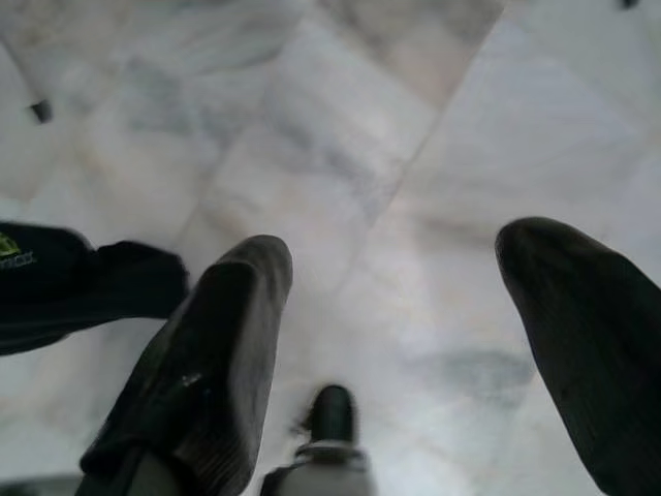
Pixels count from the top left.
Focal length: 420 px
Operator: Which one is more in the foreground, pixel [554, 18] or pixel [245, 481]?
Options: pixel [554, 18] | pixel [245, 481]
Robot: pixel [245, 481]
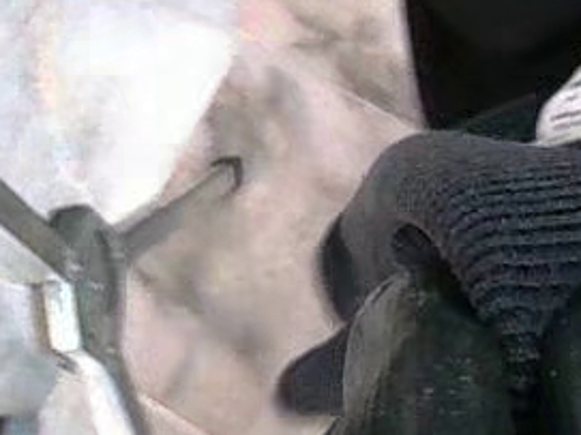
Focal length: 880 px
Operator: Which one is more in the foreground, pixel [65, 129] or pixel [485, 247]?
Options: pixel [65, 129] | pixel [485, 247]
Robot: pixel [485, 247]
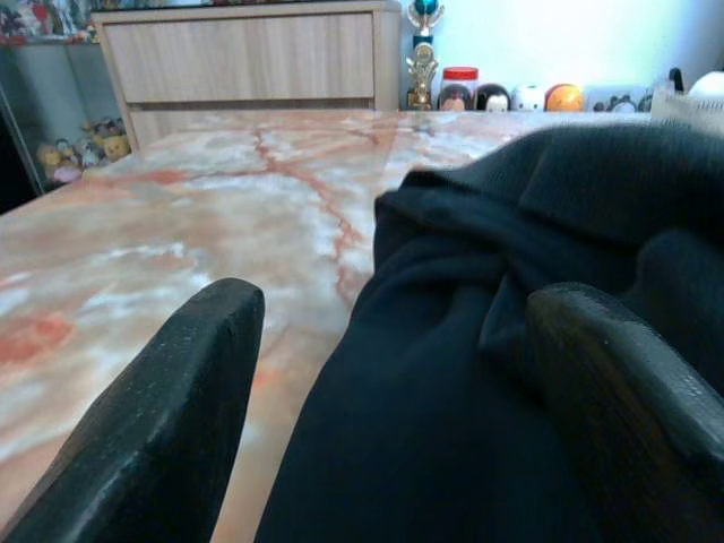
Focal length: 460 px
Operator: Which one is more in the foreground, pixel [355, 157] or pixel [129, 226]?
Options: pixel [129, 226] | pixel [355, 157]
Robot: pixel [129, 226]
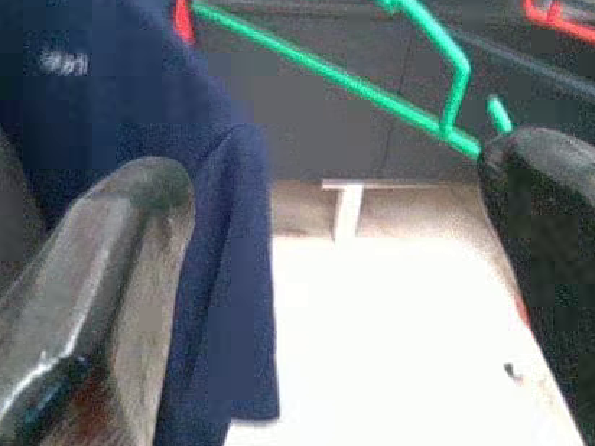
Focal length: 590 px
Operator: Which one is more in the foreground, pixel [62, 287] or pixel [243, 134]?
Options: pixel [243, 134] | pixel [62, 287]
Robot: pixel [62, 287]
